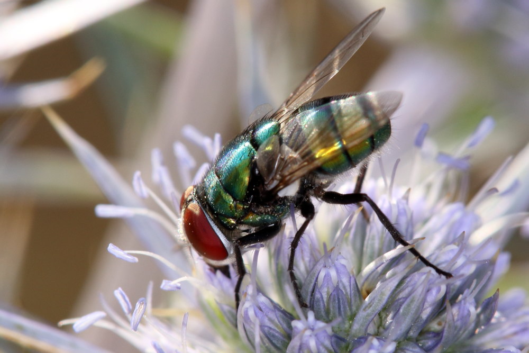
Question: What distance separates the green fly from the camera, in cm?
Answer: 2.8 centimetres

